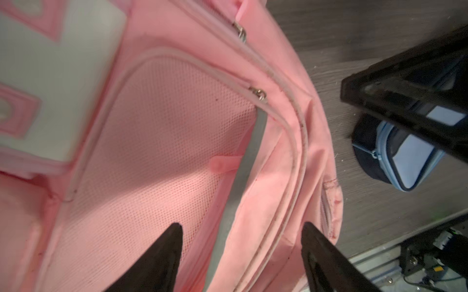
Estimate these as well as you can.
Of the zip slider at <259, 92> and the grey reflective strip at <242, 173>, the object farther from the gripper's fingertips is the zip slider.
The sideways direction that takes the gripper away from the bag at <199, 145> is right.
Sliding the zip slider over to the bag at <199, 145> would move it in the image in this vertical direction: down.
